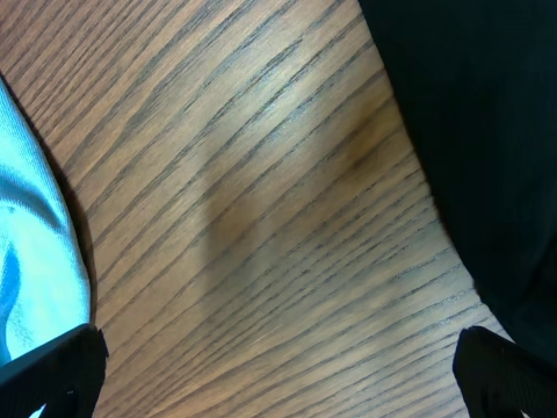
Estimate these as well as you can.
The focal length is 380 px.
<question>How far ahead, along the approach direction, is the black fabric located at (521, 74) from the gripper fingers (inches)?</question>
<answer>2.5 in ahead.</answer>
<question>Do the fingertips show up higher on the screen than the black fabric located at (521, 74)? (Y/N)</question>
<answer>N.</answer>
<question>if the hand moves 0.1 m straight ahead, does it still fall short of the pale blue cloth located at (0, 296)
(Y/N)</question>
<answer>N.</answer>
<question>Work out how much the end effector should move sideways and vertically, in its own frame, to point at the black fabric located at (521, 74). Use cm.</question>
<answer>Aligning the claw with the black fabric located at (521, 74) in the gripper's frame takes 8.2 cm to the right and 5.9 cm up.</answer>
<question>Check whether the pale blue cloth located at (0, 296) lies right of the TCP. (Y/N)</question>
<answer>N.</answer>
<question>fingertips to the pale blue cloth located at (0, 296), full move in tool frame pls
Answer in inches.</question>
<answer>You'd move 5.5 in to the left, 1.8 in down and 3.0 in forward.</answer>
